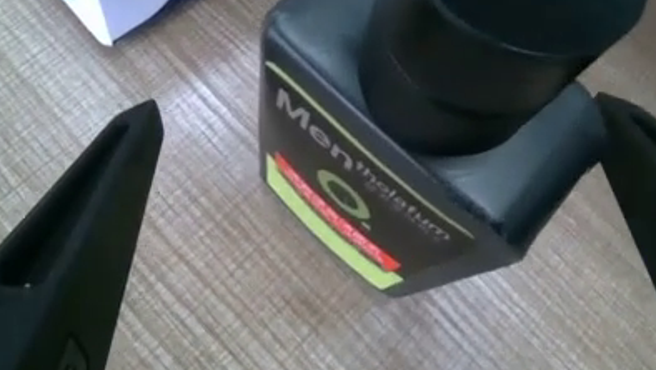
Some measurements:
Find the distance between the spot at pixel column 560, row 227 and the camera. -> About 20.0cm
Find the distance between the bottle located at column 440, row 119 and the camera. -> About 8.4cm
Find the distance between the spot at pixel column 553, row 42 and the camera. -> About 6.4cm
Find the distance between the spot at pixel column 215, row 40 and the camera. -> About 20.1cm
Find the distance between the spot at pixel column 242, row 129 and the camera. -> About 19.6cm
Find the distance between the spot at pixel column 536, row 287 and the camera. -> About 19.3cm
